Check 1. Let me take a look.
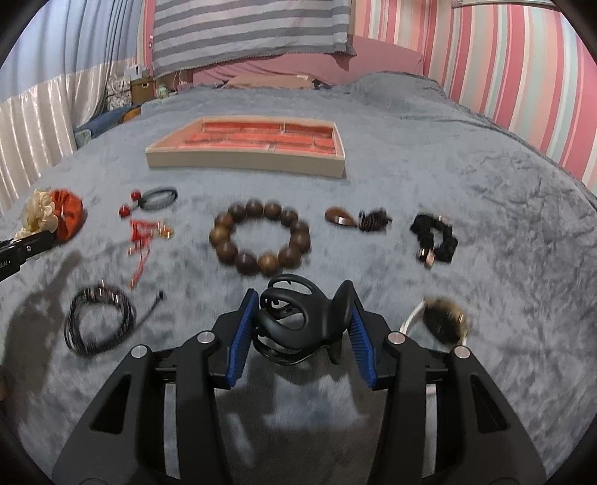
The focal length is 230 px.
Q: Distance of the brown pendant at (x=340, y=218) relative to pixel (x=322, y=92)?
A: Approximately 136.3 cm.
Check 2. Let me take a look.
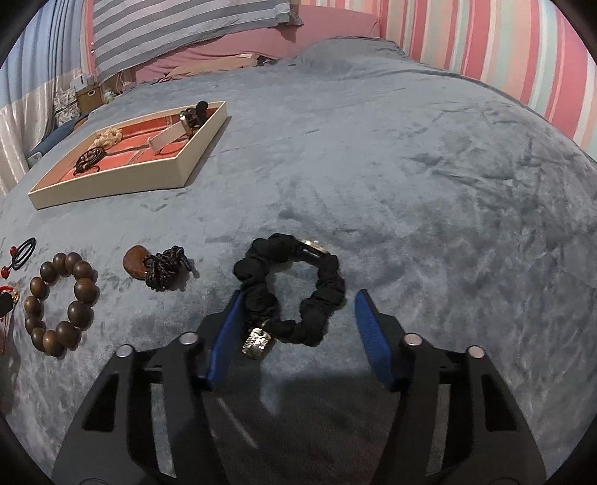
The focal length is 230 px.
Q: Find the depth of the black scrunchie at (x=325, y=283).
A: Approximately 12.7 cm.
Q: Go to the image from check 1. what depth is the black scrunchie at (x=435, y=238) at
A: Approximately 23.9 cm.
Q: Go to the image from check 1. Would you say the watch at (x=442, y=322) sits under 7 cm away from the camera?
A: No.
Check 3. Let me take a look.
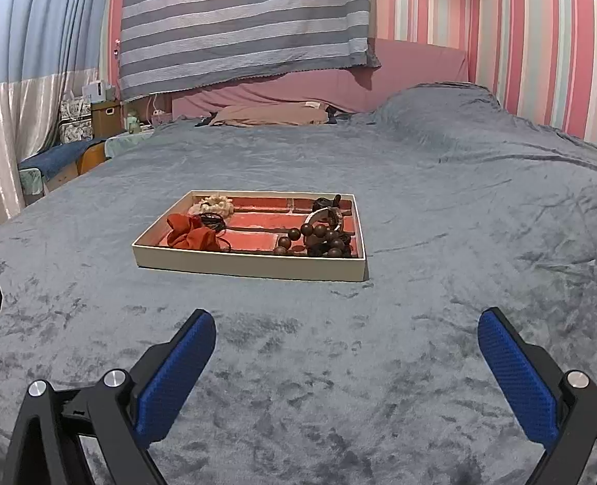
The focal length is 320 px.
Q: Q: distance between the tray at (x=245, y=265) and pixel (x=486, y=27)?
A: Approximately 208.1 cm.
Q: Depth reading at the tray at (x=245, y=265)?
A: Approximately 41.0 cm.
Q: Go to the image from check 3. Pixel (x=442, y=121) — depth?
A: Approximately 107.6 cm.
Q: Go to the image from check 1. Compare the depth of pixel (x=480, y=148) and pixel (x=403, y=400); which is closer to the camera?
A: Pixel (x=403, y=400).
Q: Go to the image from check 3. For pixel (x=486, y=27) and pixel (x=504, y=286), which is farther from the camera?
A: Pixel (x=486, y=27).
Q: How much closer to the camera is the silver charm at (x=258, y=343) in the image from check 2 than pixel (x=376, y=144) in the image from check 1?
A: 37.8 cm.
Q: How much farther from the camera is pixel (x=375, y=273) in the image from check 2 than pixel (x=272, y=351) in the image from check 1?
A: 3.5 cm.
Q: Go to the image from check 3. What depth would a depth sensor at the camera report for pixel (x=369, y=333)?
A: Approximately 32.3 cm.
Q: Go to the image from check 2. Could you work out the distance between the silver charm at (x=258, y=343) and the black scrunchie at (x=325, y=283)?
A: Approximately 4.9 cm.
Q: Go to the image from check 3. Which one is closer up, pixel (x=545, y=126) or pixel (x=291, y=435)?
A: Pixel (x=291, y=435).
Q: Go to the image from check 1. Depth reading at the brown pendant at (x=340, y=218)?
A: Approximately 24.8 cm.
